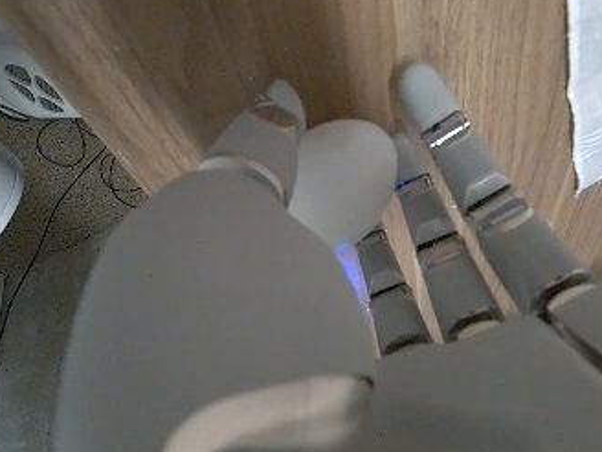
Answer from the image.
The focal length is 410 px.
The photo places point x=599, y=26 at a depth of 173 millimetres.
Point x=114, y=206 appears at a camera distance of 1218 millimetres.
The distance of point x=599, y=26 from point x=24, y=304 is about 1432 millimetres.
